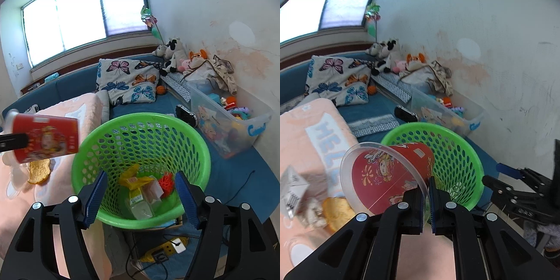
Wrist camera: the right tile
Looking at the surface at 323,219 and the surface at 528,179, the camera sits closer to the surface at 323,219.
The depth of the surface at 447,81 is 86.1 cm.
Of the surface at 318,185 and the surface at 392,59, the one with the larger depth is the surface at 392,59.
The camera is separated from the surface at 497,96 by 70.1 cm.
